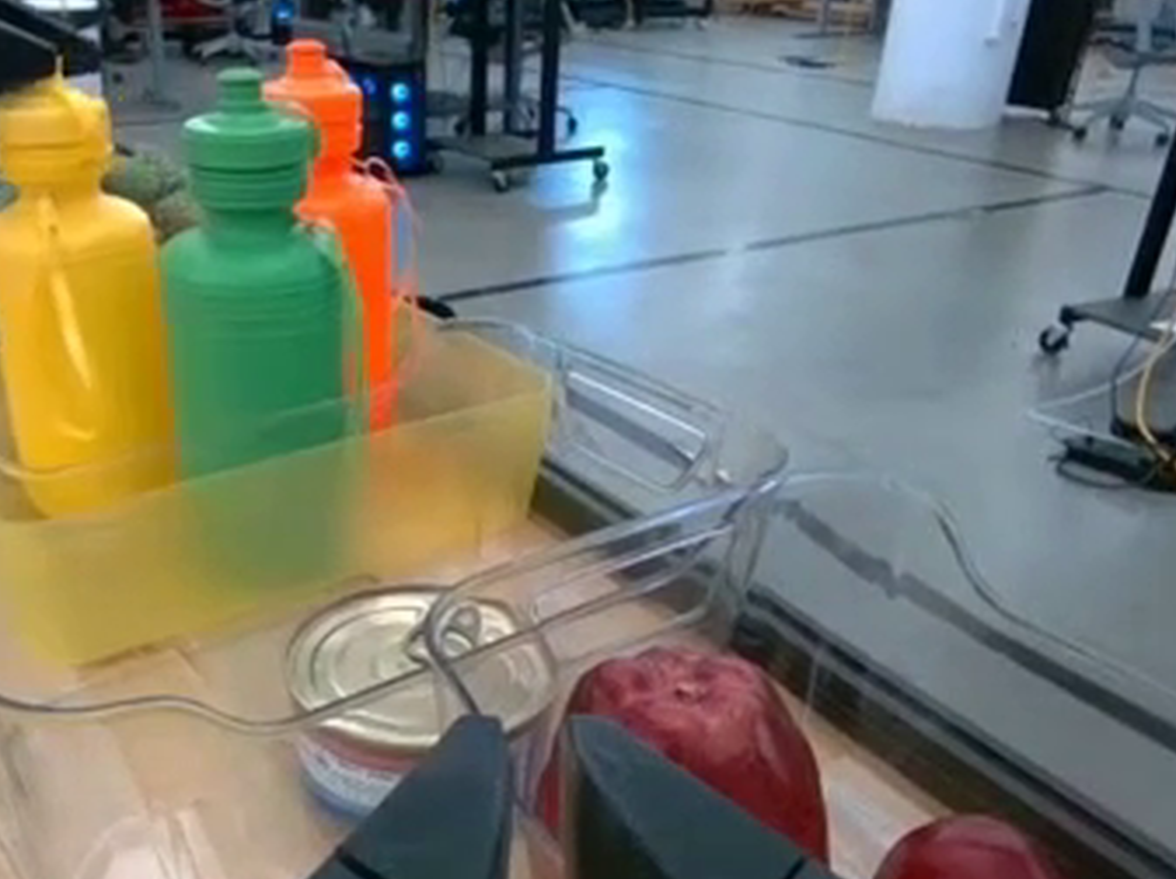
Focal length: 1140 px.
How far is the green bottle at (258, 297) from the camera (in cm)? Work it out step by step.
True size: about 14.2 cm
Opposite edges: (240, 70), (272, 456)
Apparent size = sqrt((272 - 240)^2 + (456 - 70)^2) = 387 px
Depth = focal length * true size / apparent size = 1140 * 14.2 / 387 = 41.8 cm
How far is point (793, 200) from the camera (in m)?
4.703
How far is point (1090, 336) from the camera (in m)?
3.320
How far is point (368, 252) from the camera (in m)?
0.514
